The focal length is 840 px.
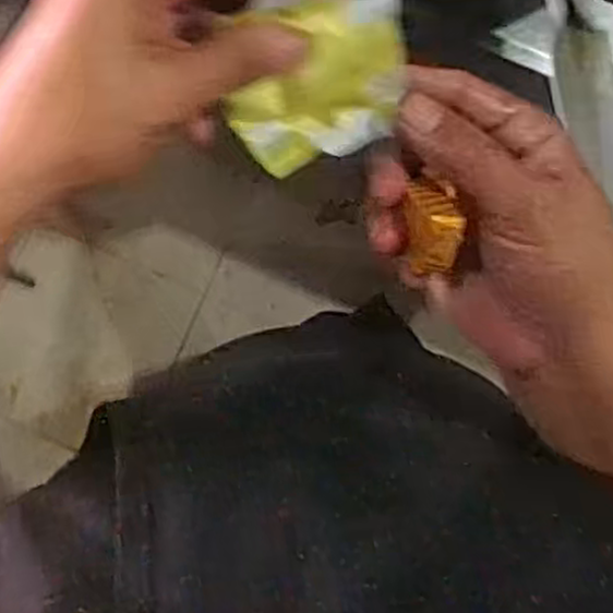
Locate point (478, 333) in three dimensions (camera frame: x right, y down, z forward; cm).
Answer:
(6.4, 0.8, 33.3)

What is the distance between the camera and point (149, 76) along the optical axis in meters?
0.249

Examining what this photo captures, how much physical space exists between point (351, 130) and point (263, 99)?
37mm

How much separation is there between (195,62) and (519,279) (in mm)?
138

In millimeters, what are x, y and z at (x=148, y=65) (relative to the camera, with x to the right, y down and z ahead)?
(-48, -74, 248)

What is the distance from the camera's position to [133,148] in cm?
25.7

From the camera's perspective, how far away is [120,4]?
9.39 inches

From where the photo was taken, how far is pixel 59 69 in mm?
240

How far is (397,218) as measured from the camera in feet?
1.020

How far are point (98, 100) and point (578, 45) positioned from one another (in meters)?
0.265

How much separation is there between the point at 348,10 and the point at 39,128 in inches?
4.40

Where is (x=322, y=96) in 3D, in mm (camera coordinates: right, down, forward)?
(5, -76, 297)

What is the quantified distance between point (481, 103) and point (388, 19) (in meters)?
0.057

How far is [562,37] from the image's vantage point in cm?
41.3

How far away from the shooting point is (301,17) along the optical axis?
283 millimetres

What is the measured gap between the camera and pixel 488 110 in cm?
31.8

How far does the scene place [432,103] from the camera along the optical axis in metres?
0.300

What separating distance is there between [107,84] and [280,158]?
72mm
